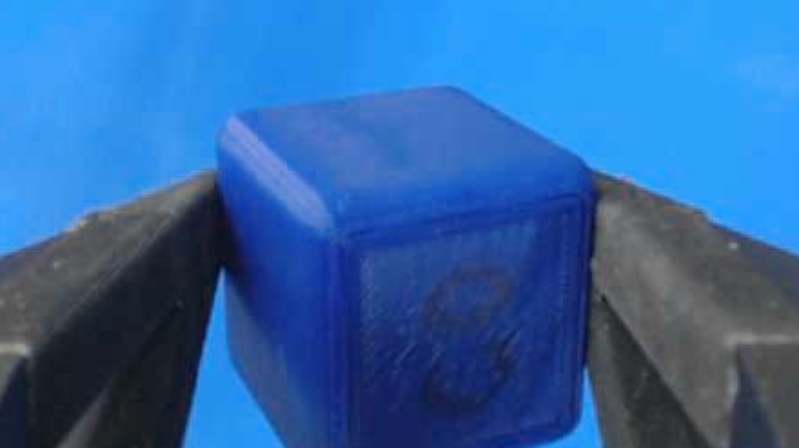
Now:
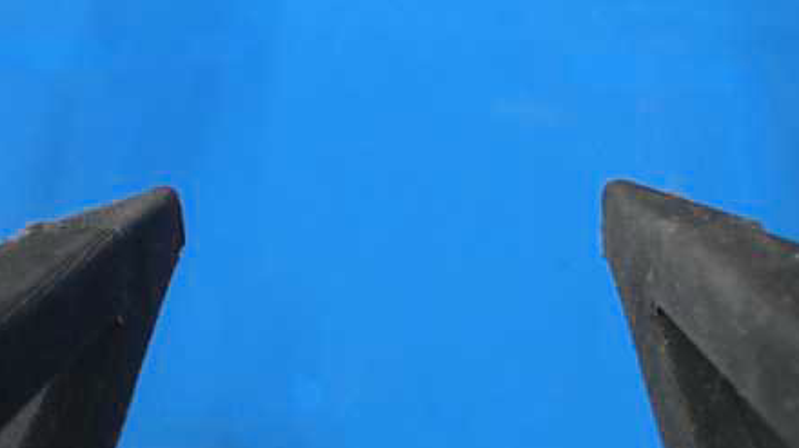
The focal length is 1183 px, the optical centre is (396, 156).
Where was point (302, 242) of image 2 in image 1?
hidden
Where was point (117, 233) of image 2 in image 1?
on the gripper
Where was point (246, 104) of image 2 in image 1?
[402, 18]
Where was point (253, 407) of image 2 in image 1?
hidden
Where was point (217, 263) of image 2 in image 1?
hidden
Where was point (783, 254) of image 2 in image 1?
on the gripper
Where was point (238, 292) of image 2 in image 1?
hidden
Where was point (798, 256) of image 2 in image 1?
on the gripper
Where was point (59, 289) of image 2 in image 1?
on the gripper
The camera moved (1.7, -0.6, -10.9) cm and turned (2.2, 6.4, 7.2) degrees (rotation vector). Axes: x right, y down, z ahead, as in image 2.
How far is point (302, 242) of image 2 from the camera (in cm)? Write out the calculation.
In image 1: hidden, so can't triangulate
Estimated depth ≈ 46.6 cm
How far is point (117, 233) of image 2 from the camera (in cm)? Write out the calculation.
In image 1: it moves with the camera, so can't triangulate
Estimated depth ≈ 13.2 cm
